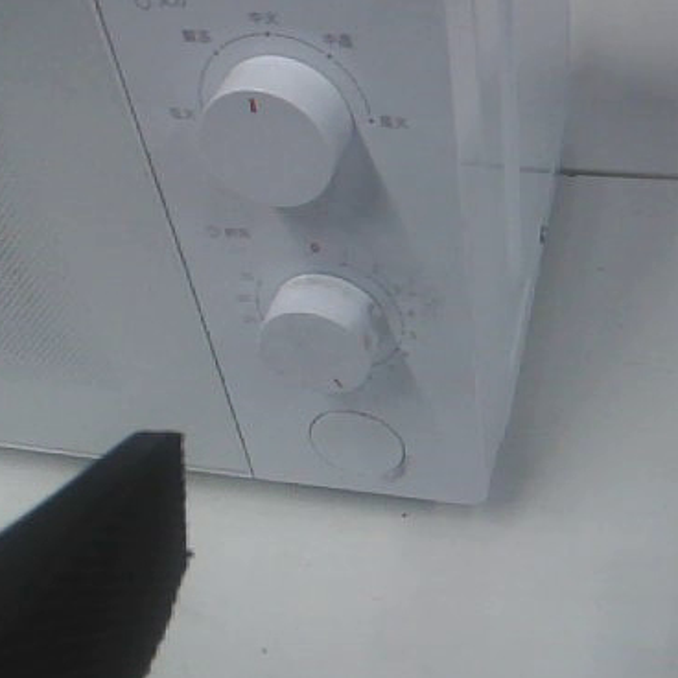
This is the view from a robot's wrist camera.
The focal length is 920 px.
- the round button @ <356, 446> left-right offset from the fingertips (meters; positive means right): -0.03
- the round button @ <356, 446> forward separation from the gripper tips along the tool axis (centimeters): 19
